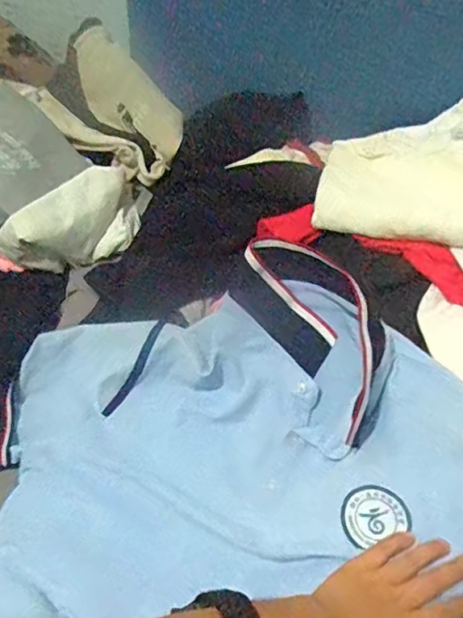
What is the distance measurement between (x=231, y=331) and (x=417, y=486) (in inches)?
8.78

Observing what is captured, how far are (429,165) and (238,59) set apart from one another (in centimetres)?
28.4

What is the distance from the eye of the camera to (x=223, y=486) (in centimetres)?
50.9

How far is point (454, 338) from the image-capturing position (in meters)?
0.544

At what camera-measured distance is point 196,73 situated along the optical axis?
0.724 meters

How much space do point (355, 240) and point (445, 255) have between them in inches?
3.57

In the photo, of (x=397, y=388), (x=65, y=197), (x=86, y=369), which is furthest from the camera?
(x=65, y=197)

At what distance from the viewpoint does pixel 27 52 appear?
83.9 centimetres

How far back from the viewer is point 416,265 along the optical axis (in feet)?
1.857

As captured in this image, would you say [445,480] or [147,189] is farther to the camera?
[147,189]

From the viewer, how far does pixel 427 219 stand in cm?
56.8

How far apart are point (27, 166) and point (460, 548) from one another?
62.6 cm

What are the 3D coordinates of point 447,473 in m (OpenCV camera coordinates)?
(0.181, 0.139, 0.467)

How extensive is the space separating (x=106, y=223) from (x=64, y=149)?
12.8 centimetres

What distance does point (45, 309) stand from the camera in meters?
0.790

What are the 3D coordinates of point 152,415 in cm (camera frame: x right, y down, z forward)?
(-8.3, 11.0, 55.7)

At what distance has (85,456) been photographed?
21.24 inches

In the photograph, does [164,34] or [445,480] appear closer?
[445,480]

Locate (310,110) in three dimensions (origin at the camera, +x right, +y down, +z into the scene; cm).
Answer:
(10.4, -26.5, 72.9)

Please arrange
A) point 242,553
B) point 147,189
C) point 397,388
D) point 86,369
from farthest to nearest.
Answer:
point 147,189 > point 86,369 > point 397,388 > point 242,553

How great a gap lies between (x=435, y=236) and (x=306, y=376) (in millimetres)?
194

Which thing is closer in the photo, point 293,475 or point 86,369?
point 293,475

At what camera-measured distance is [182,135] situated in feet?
2.437
